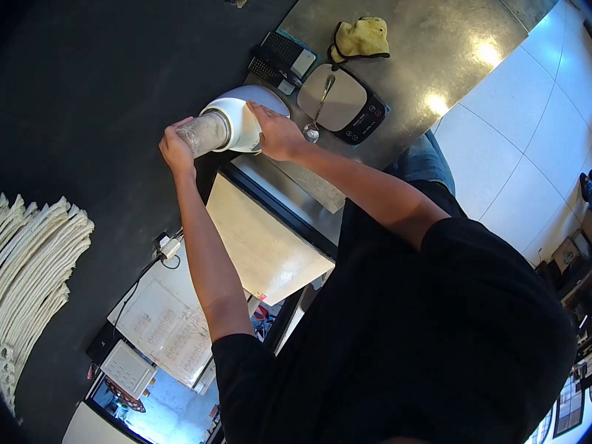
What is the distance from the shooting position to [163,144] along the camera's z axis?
0.370 m

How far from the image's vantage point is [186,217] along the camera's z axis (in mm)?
365

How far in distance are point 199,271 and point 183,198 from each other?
134 millimetres

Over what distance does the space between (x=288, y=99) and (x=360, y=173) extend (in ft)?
1.084

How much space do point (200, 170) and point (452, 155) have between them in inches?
50.14

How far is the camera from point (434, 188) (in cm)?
40.4

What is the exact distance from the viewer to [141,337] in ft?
2.327

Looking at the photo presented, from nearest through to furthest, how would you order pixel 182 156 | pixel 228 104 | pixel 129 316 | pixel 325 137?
pixel 182 156 → pixel 228 104 → pixel 325 137 → pixel 129 316

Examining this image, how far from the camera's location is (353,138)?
53.0 cm

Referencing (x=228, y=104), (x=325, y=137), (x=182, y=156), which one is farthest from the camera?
(x=325, y=137)

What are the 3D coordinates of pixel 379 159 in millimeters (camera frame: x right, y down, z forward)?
(215, -163, 549)

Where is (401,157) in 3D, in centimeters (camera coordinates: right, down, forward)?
(28.7, -17.6, 55.7)

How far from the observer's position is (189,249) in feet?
1.159

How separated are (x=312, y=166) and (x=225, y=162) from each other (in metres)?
0.435

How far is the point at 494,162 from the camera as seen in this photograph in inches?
37.23

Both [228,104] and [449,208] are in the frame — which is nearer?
[449,208]

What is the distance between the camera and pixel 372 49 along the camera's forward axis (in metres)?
0.355

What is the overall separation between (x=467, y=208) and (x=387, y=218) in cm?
126.4

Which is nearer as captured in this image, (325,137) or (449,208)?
(449,208)

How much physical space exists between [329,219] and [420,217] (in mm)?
528

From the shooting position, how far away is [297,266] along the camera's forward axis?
2.707ft

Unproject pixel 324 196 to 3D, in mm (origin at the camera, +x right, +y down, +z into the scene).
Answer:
(86, -78, 687)

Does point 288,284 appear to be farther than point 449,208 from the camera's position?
Yes
